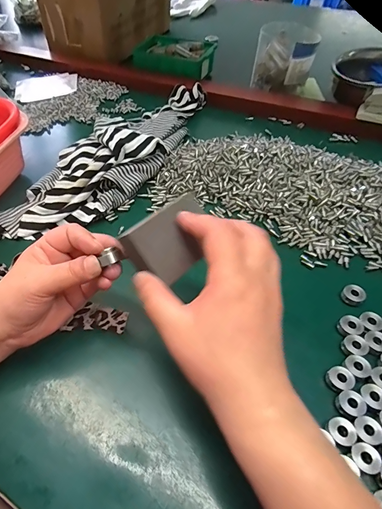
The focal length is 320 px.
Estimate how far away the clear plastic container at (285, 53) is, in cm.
57.4
